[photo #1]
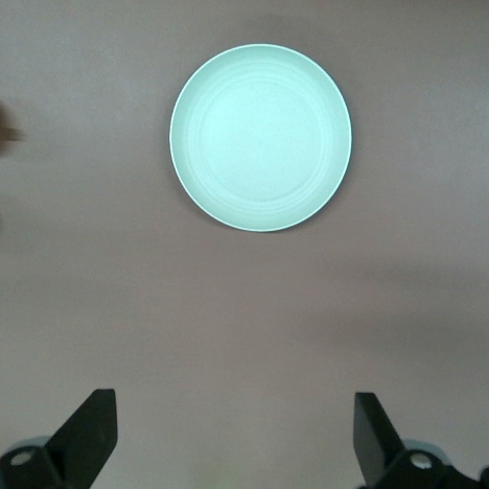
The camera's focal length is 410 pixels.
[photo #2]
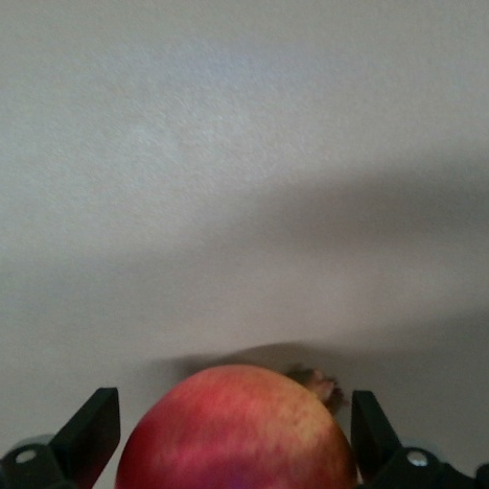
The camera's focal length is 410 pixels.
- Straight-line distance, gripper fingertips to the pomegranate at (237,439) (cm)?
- 4.1 cm
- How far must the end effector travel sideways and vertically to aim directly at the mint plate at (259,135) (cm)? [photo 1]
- right by 0.6 cm and up by 16.8 cm
